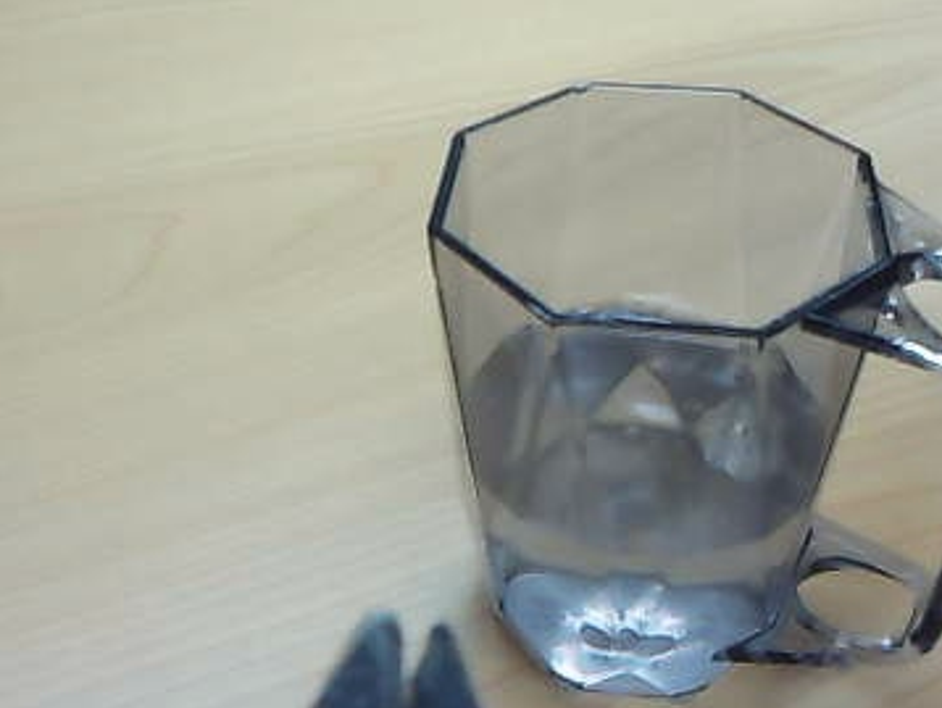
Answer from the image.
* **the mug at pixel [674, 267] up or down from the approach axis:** down
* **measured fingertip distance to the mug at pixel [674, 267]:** 165 millimetres
